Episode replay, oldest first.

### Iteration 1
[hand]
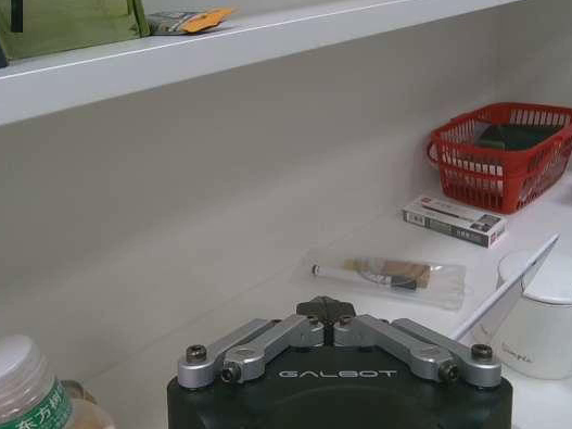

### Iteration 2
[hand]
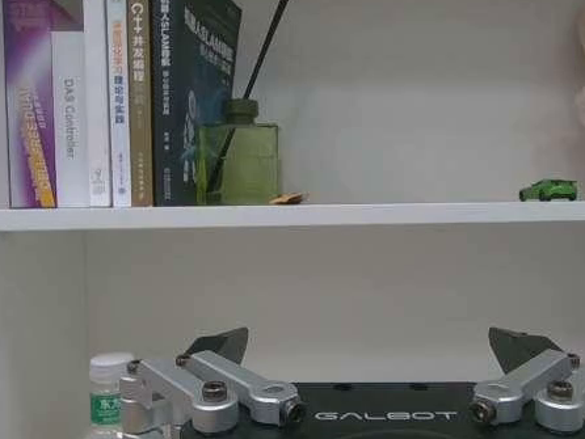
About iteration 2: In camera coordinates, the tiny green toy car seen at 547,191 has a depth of 53.4 cm.

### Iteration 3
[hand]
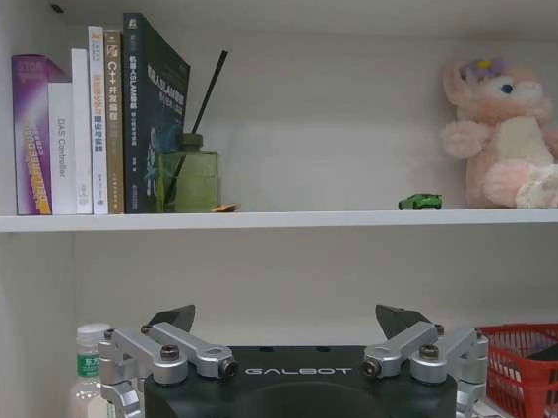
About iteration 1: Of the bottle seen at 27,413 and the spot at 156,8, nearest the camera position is the bottle seen at 27,413.
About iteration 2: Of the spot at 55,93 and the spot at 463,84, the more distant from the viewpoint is the spot at 463,84.
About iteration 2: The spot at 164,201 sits 51.0 cm from the camera.
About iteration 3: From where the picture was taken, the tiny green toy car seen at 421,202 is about 56.4 cm away.
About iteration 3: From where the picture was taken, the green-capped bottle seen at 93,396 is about 44.8 cm away.
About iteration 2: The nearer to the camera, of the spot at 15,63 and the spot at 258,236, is the spot at 15,63.
